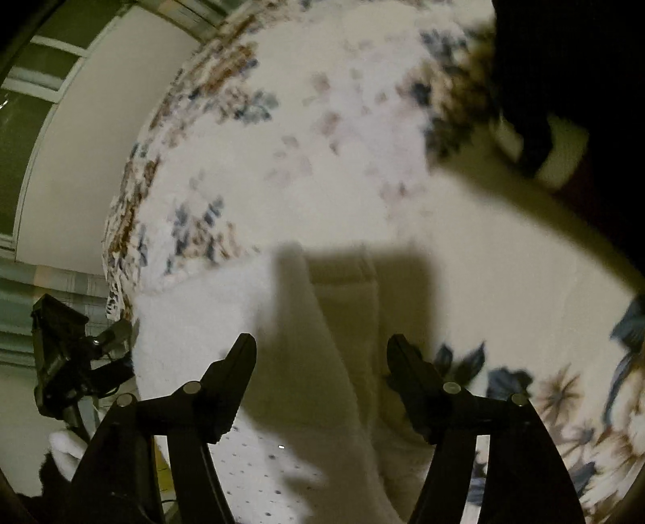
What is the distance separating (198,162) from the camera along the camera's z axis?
0.314 meters

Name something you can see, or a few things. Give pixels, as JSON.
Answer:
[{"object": "dark sleeve", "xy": [564, 101]}, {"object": "stand", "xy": [64, 355]}]

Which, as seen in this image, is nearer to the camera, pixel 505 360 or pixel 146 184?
pixel 505 360

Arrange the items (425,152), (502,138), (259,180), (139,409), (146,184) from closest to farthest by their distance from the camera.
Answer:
(139,409) → (502,138) → (425,152) → (259,180) → (146,184)

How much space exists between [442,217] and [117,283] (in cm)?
71.9

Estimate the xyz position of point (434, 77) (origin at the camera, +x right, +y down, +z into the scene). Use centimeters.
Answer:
(9.9, -17.3, 14.9)

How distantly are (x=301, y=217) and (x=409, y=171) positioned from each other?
9.2 centimetres

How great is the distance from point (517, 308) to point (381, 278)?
90mm

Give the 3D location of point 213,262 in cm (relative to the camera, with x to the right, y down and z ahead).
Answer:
(-11.6, -1.4, 24.8)

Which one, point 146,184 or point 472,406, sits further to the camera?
point 146,184

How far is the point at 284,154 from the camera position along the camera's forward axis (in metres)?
0.219

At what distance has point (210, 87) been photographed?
37.3 cm

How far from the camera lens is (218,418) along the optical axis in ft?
0.215

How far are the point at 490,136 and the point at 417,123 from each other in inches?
2.28

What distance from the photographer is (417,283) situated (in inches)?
5.68

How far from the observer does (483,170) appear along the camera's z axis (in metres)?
0.129

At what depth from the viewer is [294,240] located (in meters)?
0.197

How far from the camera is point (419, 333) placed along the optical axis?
139mm
